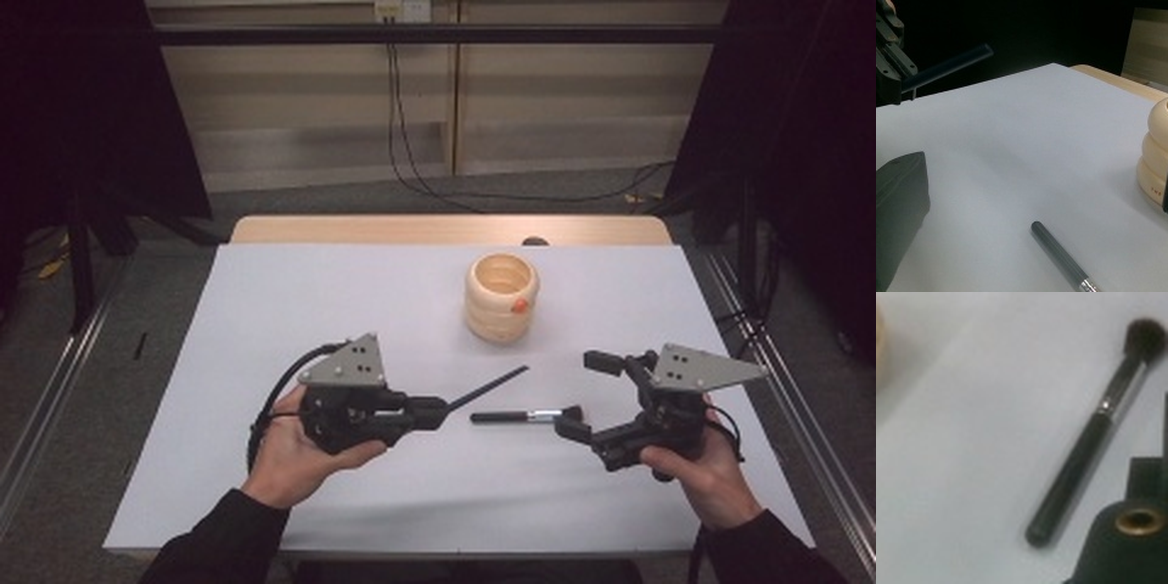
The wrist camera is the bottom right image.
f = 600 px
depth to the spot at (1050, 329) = 36.0 centimetres
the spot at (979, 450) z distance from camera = 30.7 centimetres
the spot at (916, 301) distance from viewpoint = 38.6 centimetres
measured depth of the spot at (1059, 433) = 30.9 centimetres
